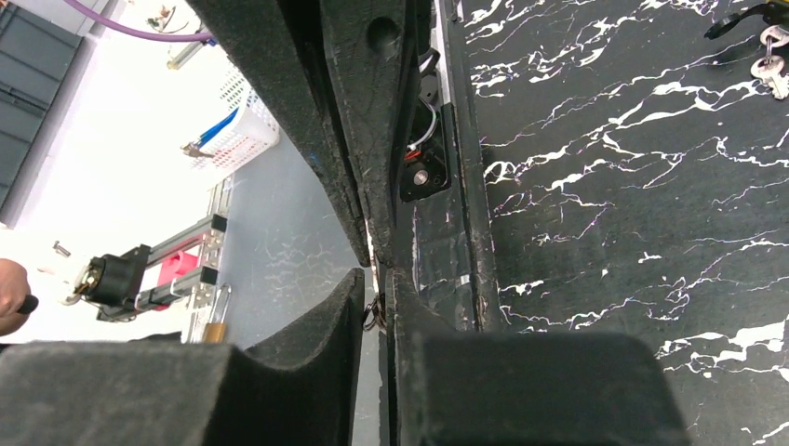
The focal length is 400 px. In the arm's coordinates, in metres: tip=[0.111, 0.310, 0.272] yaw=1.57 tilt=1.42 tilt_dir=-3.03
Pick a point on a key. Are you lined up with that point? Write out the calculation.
Key: pixel (765, 70)
Going straight down, the gripper lands at: (570, 368)
Error right in the picture ≈ 0.200 m
Error up in the picture ≈ 0.203 m
Picture right, in the arm's axes = (cos(yaw), sin(yaw)) = (cos(1.57), sin(1.57)) = (0.001, 1.000)
Picture up, in the arm's axes = (-sin(yaw), cos(yaw)) = (-1.000, 0.001)
Move = error right × picture right + error up × picture up = 0.200 × (0.001, 1.000) + 0.203 × (-1.000, 0.001) = (-0.203, 0.200) m
New position = tip + move = (0.111, 0.310) + (-0.203, 0.200) = (-0.092, 0.510) m
Distance to move = √((-0.203)² + 0.200²) = 0.285 m
Lined up (within 0.02 m)? 0.285 ≥ 0.02, so no
